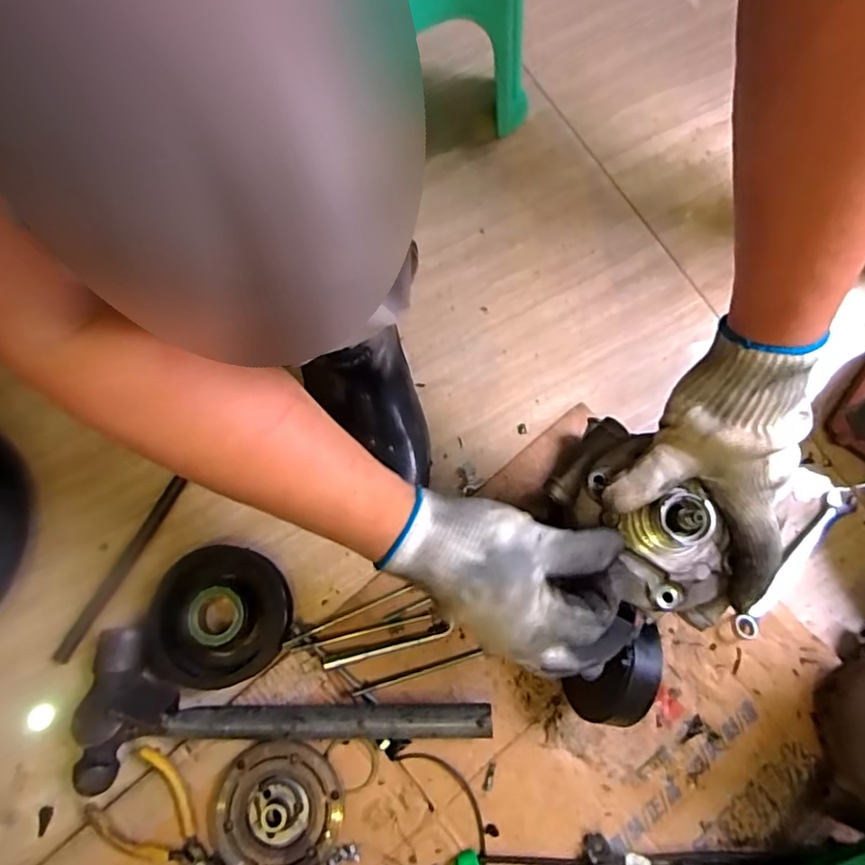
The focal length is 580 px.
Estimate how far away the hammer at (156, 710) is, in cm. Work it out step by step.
Opposite edges: (72, 770), (490, 707)
Physical span parallel to the image plane: about 33.4 cm
Apparent span = sqrt((490 - 72)^2 + (770 - 707)^2) = 423 px
Distance from the camera = focal length * physical span / apparent span = 580 * 33.4 / 423 = 45.8 cm
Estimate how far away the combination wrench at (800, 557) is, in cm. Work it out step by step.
Opposite edges: (857, 484), (740, 637)
Physical span parallel to the image plane: about 16.7 cm
Apparent span = sqrt((857 - 740)^2 + (637 - 484)^2) = 193 px
Distance from the camera = focal length * physical span / apparent span = 580 * 16.7 / 193 = 50.2 cm
